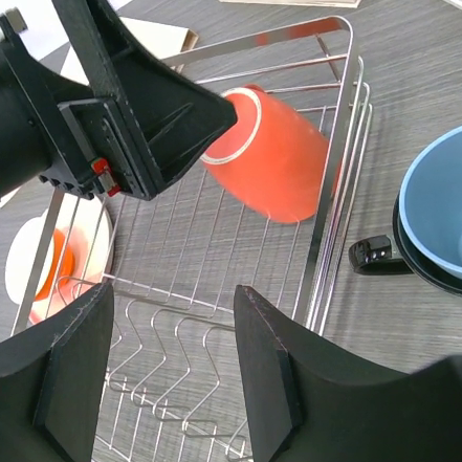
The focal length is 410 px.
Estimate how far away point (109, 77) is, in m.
0.165
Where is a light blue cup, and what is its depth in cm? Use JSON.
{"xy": [456, 196], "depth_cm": 24.3}
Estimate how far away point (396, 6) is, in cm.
35.9
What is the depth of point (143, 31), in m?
0.584
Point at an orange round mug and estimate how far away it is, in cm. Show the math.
Pixel: (267, 159)
Opposite edges: (240, 200), (294, 110)
Span in pixels = sqrt((294 - 240)**2 + (200 - 110)**2) = 105 px
Physical span ~ 7.4 cm
Distance = focal length * physical span / span in pixels = 410 * 7.4 / 105 = 28.9 cm
